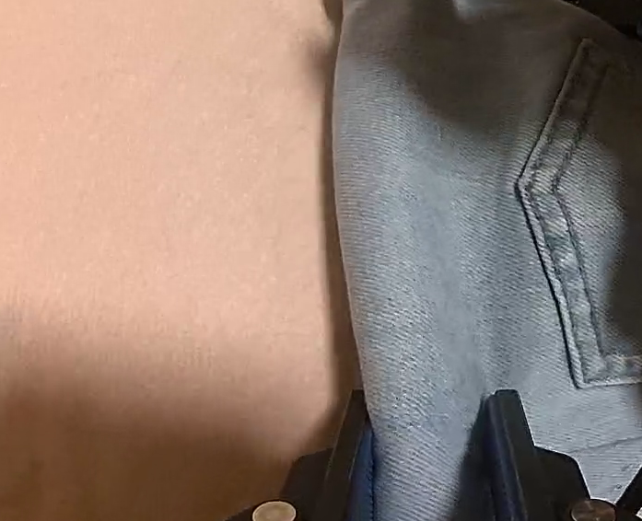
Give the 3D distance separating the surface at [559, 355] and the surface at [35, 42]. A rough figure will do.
Roughly 17 cm.
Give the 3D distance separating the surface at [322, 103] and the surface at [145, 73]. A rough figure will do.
Roughly 5 cm.
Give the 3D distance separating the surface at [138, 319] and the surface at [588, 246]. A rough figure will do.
Roughly 11 cm.
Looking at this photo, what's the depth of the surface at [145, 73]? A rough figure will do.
It's 15 cm away.
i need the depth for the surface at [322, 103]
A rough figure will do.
Maybe 16 cm.
